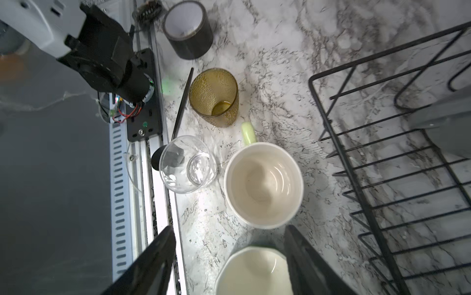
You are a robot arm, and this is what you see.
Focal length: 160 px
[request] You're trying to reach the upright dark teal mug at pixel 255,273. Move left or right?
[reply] right
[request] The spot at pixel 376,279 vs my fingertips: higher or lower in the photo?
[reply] lower
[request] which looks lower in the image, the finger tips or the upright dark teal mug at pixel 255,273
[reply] the upright dark teal mug at pixel 255,273
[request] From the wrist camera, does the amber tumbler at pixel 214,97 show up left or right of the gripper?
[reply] left
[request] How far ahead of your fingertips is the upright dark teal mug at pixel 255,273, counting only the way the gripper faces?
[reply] 7.3 centimeters
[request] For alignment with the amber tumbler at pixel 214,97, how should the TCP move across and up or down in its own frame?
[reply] 3.0 centimeters to the left and 2.3 centimeters up
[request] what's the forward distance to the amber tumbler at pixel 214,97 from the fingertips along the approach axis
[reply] 24.2 centimeters
